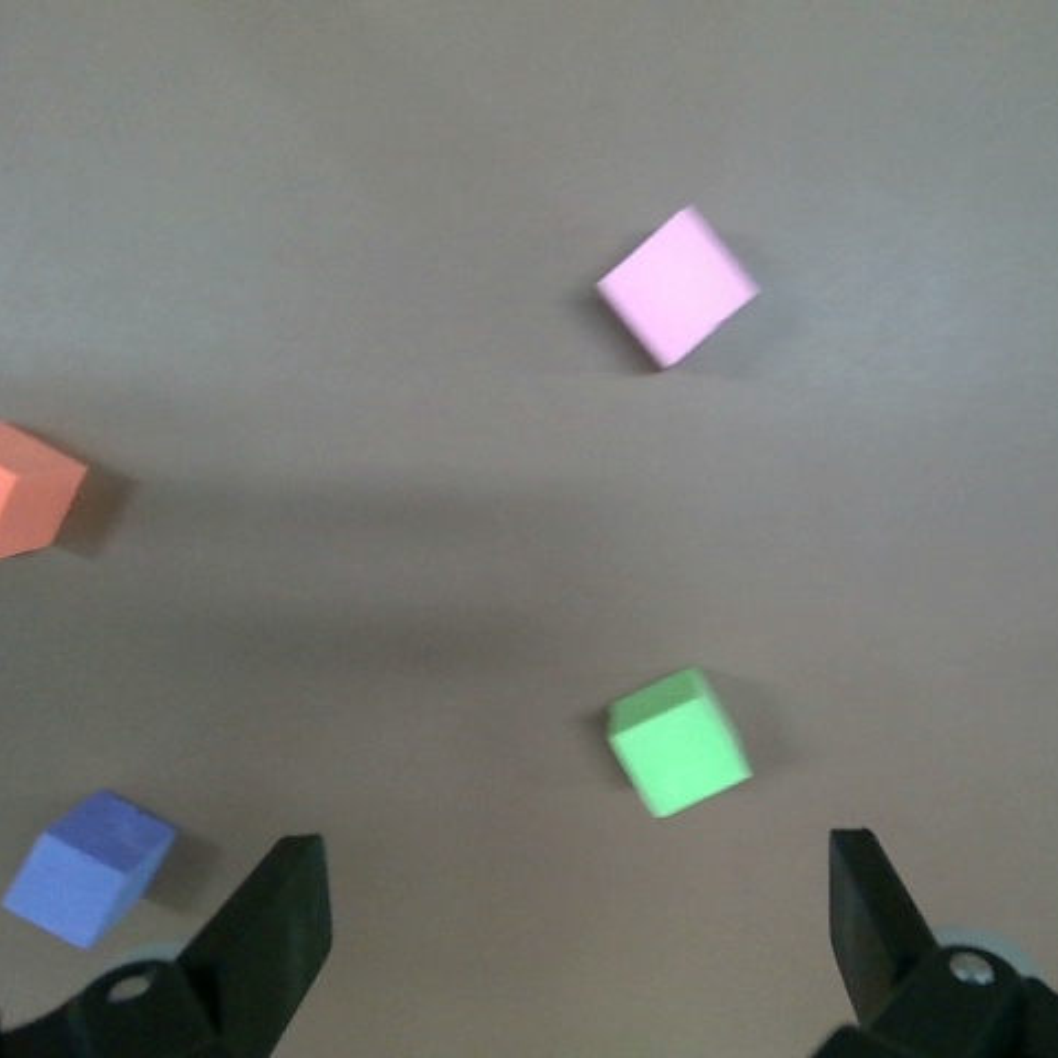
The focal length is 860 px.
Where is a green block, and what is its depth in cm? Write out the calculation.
Pixel: (673, 737)
Endpoints: (648, 686), (702, 799)
Span in pixels = sqrt((702 - 648)^2 + (799 - 686)^2) = 125 px
True span: about 7.6 cm
Depth = focal length * true span / span in pixels = 860 * 7.6 / 125 = 52.3 cm
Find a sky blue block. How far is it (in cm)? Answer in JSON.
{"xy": [91, 865], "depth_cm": 51.7}
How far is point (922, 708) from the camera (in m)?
0.56
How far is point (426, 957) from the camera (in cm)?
59.1
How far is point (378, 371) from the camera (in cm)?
52.7
